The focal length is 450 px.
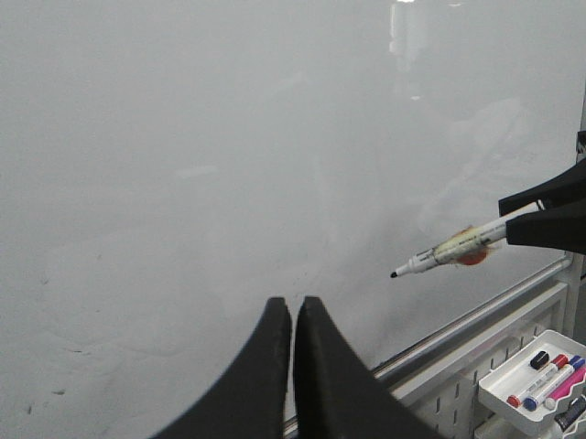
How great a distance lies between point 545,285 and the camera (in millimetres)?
693

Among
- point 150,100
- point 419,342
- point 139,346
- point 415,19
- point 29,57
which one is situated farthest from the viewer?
point 419,342

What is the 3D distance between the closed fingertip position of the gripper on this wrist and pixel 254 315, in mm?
246

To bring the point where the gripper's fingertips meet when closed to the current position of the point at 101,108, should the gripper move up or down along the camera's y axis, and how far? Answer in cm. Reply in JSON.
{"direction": "up", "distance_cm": 8.5}

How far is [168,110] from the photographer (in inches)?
10.98

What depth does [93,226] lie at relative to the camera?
268 millimetres

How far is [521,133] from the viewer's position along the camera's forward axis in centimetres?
53.8

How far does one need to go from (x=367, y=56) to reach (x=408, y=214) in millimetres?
160

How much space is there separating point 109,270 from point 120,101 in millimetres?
103

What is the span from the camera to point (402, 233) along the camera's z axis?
1.453 feet

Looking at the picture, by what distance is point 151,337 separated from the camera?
30.6 cm

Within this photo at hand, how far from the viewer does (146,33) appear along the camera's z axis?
26.2 centimetres

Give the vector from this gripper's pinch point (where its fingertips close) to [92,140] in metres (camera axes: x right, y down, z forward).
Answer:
(-0.113, -0.067, 0.140)

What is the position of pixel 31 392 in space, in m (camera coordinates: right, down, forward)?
(-0.154, 0.113, 0.268)

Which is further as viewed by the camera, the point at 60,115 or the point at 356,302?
the point at 356,302

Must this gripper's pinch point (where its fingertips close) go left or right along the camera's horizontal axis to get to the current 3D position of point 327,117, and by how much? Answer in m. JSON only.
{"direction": "right", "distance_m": 0.027}

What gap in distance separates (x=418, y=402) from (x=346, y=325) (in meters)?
0.198

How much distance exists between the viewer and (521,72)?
510 mm

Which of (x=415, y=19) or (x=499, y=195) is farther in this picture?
(x=499, y=195)

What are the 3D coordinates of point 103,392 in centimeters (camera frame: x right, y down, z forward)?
(-12.3, 12.4, 29.4)

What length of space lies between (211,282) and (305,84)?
0.527ft

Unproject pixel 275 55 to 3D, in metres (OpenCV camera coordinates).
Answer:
(-0.013, -0.102, 0.316)

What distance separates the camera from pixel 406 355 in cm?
49.2

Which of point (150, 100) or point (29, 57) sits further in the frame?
point (150, 100)

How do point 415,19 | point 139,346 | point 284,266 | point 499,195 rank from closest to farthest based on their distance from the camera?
point 139,346 < point 284,266 < point 415,19 < point 499,195

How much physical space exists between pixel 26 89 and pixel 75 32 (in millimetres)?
39

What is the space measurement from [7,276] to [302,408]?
22.2 centimetres
